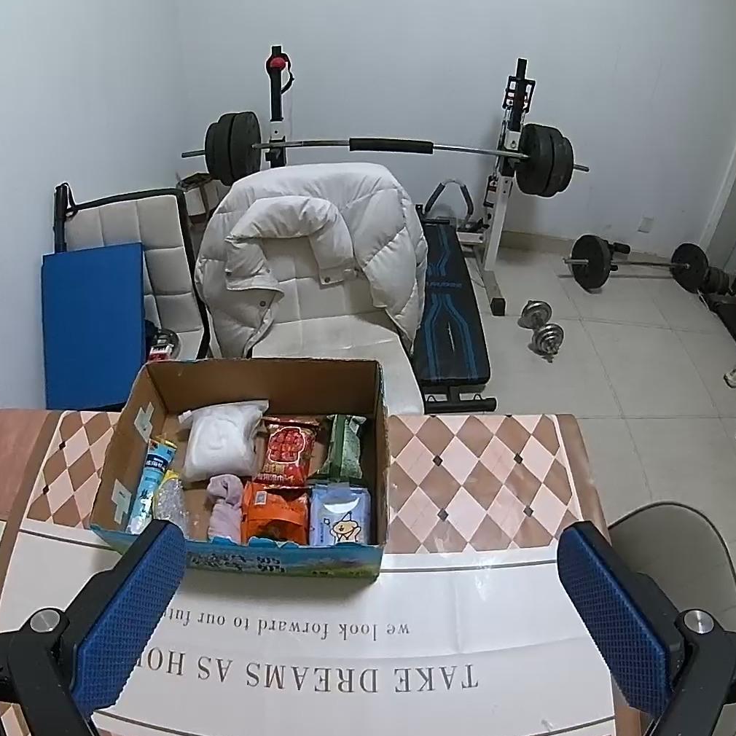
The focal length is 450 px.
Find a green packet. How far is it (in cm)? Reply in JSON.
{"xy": [342, 465], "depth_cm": 52.8}
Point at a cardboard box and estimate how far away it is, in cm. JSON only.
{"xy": [294, 385], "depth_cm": 58.6}
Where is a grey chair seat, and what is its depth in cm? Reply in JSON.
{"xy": [670, 543], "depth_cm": 44.0}
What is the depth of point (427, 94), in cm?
163.3
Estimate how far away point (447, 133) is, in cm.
177.9
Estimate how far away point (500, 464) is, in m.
0.592
